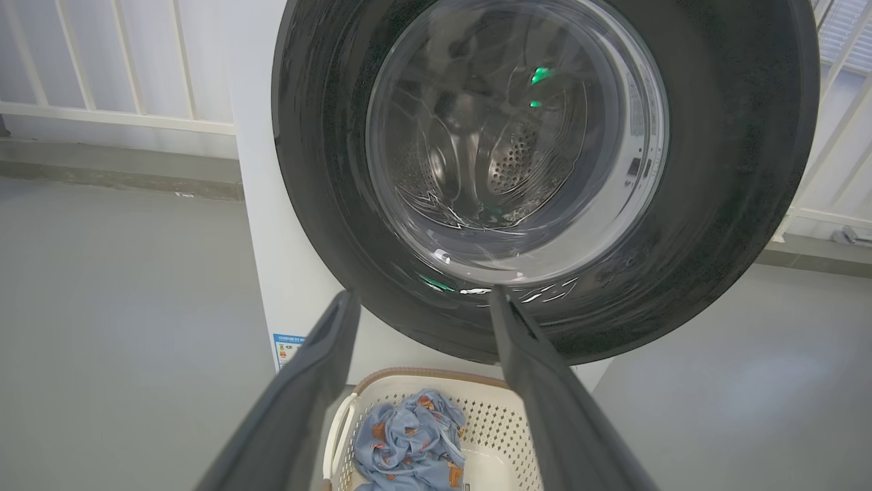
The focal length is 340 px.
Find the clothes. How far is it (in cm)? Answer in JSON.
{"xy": [409, 443], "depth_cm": 41.5}
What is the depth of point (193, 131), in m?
1.157
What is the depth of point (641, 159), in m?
0.390
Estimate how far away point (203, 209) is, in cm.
106.6
